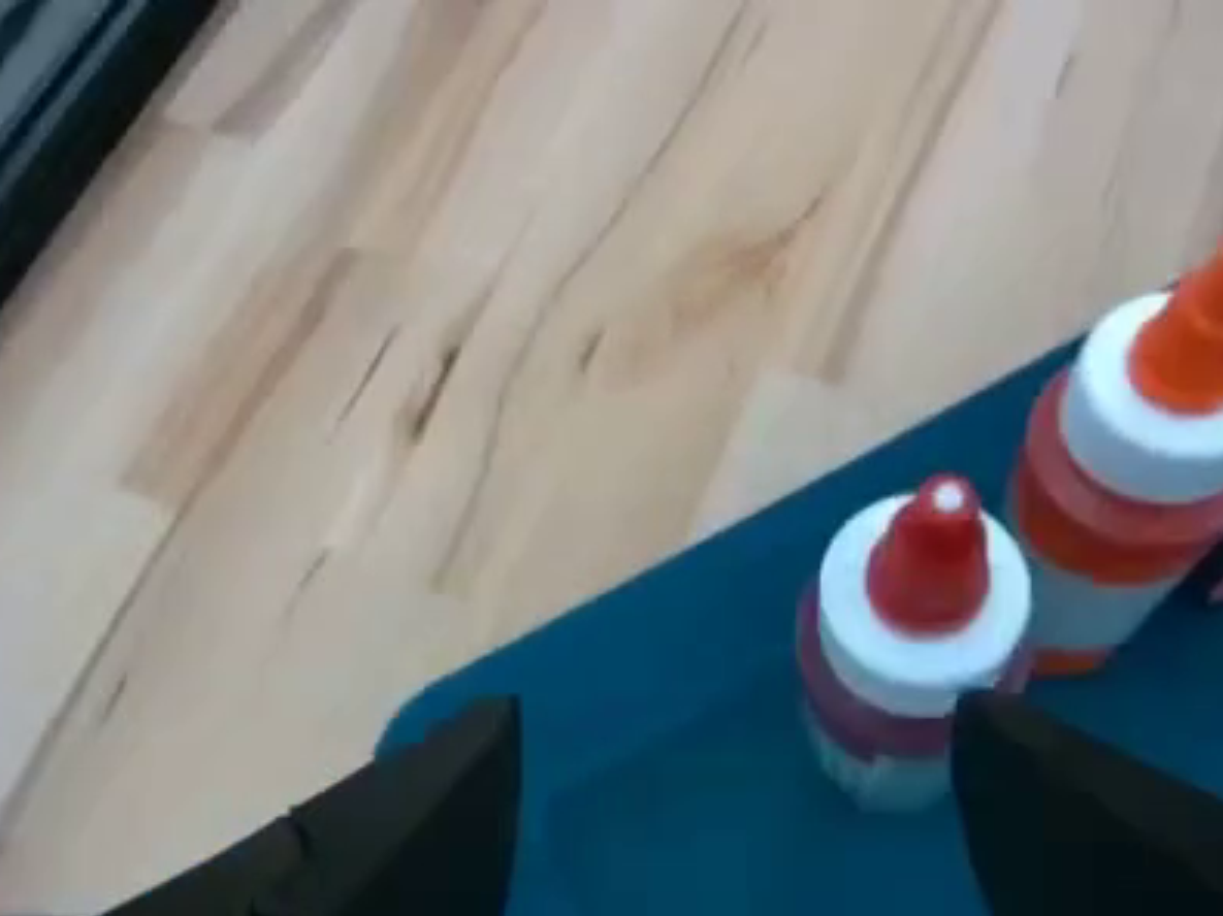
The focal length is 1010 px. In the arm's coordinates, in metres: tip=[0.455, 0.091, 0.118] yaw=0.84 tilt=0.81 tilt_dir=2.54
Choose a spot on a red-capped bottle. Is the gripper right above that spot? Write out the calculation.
Red-capped bottle: at (914, 632)
Where the gripper would land: (778, 894)
Gap right in the picture ≈ 0.021 m
Gap up in the picture ≈ 0.017 m
Picture right, in the arm's axes = (cos(yaw), sin(yaw)) = (cos(0.84), sin(0.84)) = (0.667, 0.745)
Picture up, in the arm's axes = (-sin(yaw), cos(yaw)) = (-0.745, 0.667)
Move = gap right * picture right + gap up * picture up = 0.021 * (0.667, 0.745) + 0.017 * (-0.745, 0.667) = (0.001, 0.027) m
Goal = tip + move = (0.455, 0.091) + (0.001, 0.027) = (0.456, 0.118) m
Length of the move = sqrt(0.001^2 + 0.027^2) = 0.027 m
Lined up (within 0.02 m)? 0.027 >= 0.02, so no
